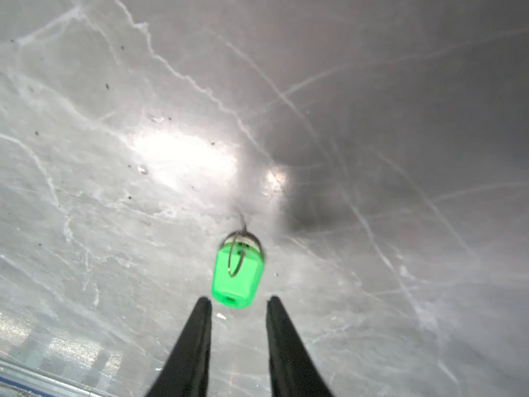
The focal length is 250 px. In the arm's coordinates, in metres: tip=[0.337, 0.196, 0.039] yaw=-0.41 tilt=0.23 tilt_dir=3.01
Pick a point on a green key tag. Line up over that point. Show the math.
Green key tag: at (240, 255)
Spot straight below the gripper: (240, 279)
Error right in the picture ≈ -0.001 m
Error up in the picture ≈ 0.007 m
Picture right, in the arm's axes = (cos(yaw), sin(yaw)) = (cos(-0.41), sin(-0.41)) = (0.917, -0.399)
Picture up, in the arm's axes = (-sin(yaw), cos(yaw)) = (0.399, 0.917)
Move = error right · picture right + error up · picture up = -0.001 · (0.917, -0.399) + 0.007 · (0.399, 0.917) = (0.002, 0.007) m
Goal = tip + move = (0.337, 0.196) + (0.002, 0.007) = (0.339, 0.203) m
Distance to move = √(0.002² + 0.007²) = 0.007 m
Lined up already (within 0.02 m)? 0.007 < 0.02, so yes
